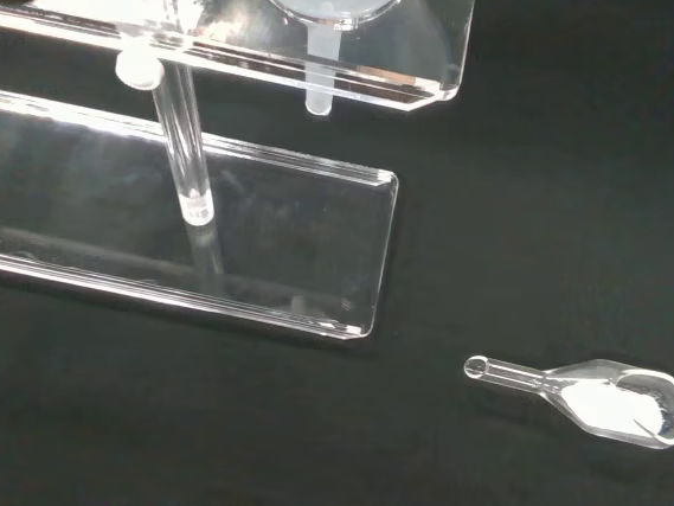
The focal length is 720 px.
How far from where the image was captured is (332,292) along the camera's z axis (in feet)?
1.215

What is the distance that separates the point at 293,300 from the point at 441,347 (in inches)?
3.09

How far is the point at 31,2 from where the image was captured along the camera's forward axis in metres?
0.204

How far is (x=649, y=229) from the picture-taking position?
0.402m

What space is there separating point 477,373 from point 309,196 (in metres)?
0.129

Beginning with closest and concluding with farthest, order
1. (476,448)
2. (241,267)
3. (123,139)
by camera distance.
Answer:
(476,448) → (241,267) → (123,139)

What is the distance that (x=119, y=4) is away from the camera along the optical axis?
8.11 inches

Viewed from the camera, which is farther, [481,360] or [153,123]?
[153,123]

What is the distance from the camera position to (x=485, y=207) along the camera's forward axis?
15.73 inches

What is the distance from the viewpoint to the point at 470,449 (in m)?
0.344

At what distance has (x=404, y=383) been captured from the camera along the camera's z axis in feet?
1.164

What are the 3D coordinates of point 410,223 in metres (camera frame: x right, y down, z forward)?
(0.040, -0.016, 0.392)

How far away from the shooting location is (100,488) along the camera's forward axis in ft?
1.060

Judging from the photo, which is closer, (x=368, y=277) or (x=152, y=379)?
(x=152, y=379)

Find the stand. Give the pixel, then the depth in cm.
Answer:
(249, 243), 37.8 cm

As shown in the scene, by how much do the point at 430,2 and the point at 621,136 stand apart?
256mm

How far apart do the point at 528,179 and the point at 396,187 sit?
0.076 meters

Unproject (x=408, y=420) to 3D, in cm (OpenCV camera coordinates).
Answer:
(3.4, 8.0, 34.7)
